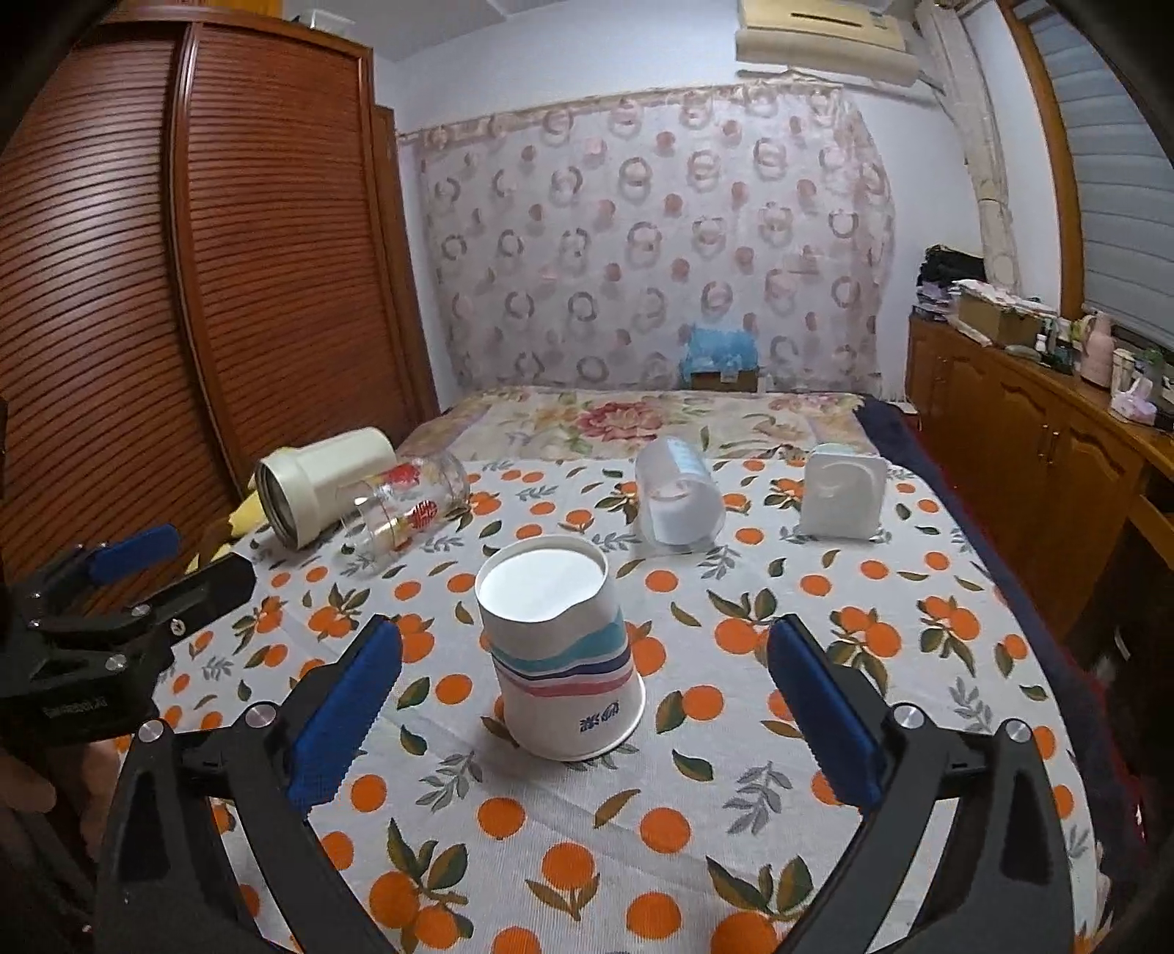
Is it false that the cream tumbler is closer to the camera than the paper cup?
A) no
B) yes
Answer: B) yes
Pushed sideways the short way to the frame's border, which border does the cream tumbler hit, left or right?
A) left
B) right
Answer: A) left
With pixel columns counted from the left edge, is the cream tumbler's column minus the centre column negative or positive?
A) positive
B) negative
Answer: B) negative
